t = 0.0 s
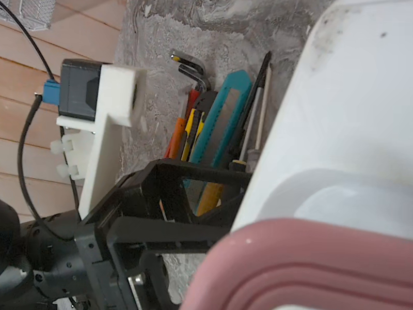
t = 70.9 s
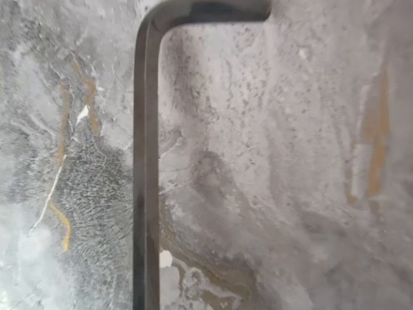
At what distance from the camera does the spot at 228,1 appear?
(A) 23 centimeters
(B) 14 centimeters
B
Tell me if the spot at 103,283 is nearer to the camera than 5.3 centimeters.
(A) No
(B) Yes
A
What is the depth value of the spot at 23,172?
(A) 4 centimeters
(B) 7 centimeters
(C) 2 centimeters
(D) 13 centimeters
D
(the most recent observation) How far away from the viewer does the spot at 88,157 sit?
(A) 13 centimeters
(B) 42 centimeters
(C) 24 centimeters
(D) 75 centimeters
A
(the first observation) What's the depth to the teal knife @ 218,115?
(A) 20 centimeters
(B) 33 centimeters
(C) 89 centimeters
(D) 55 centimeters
B
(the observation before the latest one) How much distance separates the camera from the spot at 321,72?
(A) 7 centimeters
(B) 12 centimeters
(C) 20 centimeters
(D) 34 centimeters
B
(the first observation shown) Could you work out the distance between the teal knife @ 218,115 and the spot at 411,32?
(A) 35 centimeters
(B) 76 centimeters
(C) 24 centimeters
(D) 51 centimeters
C
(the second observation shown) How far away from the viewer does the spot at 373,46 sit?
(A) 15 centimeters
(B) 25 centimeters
A
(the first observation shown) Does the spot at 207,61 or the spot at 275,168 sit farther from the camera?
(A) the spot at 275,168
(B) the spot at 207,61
B
